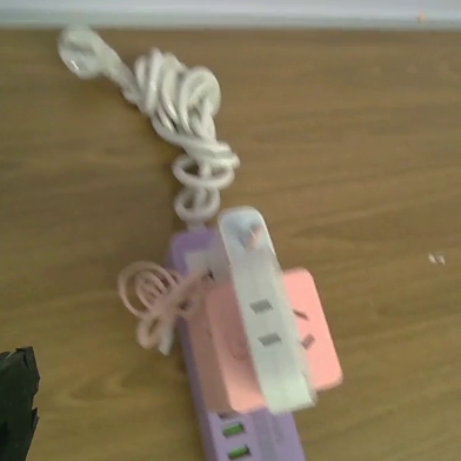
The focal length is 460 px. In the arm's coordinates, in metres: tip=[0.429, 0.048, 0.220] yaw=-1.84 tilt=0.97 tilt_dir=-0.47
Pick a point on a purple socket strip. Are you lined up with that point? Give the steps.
Purple socket strip: pixel (254, 452)
Spot straight below the gripper: (153, 431)
Offset right in the image ~ 0.053 m
Offset up in the image ~ -0.011 m
Image right, in the arm's axes = (cos(yaw), sin(yaw)) = (cos(-1.84), sin(-1.84)) = (-0.266, -0.964)
Image up, in the arm's axes = (-sin(yaw), cos(yaw)) = (0.964, -0.266)
Move = offset right * image right + offset up * image up = 0.053 * (-0.266, -0.964) + (-0.011) * (0.964, -0.266) = (-0.025, -0.048) m
Goal = tip + move = (0.429, 0.048) + (-0.025, -0.048) = (0.404, 0.000) m
Length of the move = sqrt((-0.025)**2 + (-0.048)**2) = 0.054 m
Lined up (within 0.02 m)? 0.054 >= 0.02, so no
